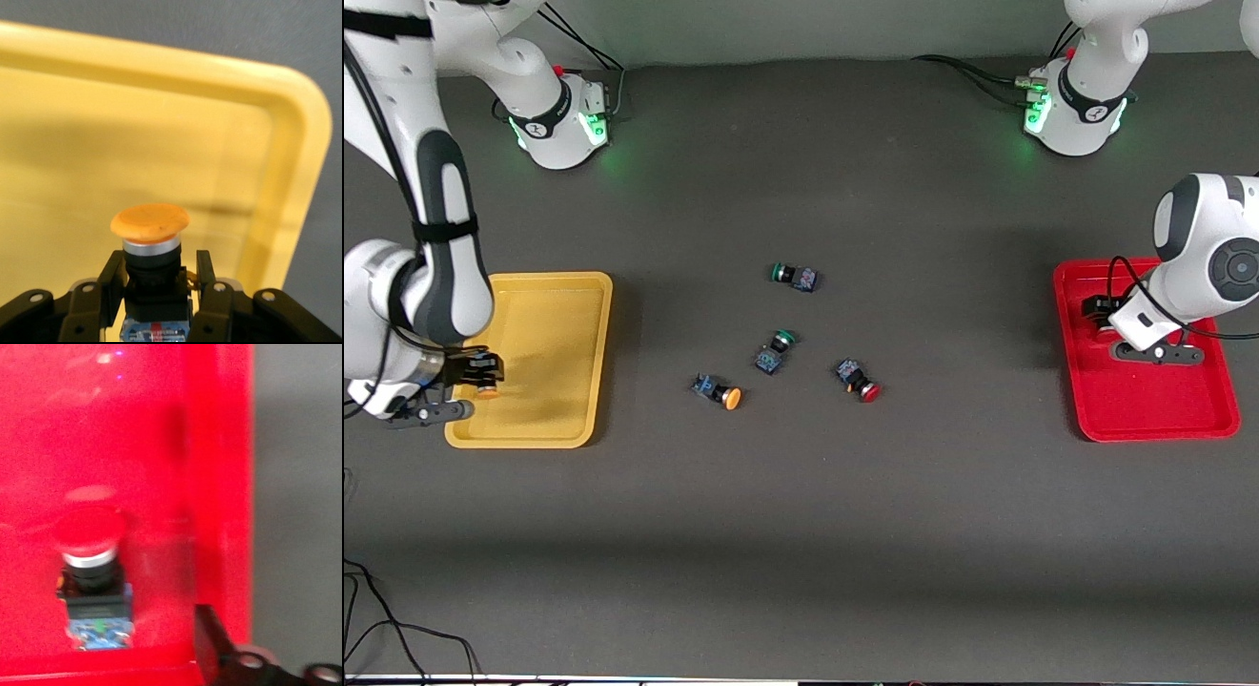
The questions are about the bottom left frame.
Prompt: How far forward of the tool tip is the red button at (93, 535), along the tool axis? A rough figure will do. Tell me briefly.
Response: I'd say 29 mm.

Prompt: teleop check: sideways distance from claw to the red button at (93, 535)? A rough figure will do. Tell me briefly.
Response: 3 mm left, approximately.

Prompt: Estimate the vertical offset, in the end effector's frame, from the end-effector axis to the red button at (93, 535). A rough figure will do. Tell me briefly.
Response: Around 38 mm up, I think.

